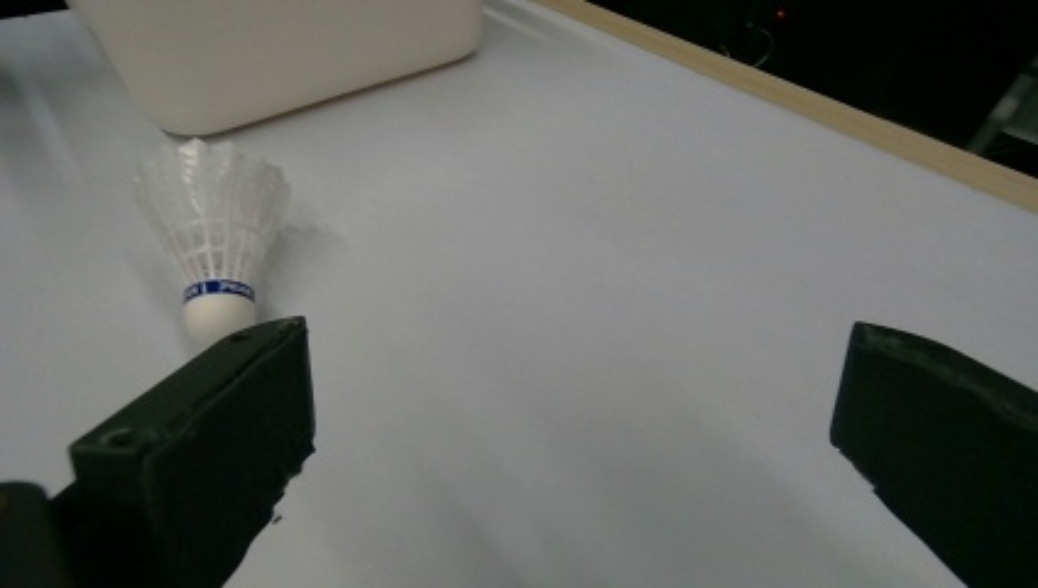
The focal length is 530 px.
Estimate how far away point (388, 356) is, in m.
0.22
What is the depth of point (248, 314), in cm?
21.3
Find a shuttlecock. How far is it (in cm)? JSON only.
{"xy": [211, 189], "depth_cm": 21.5}
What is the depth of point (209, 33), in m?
0.28
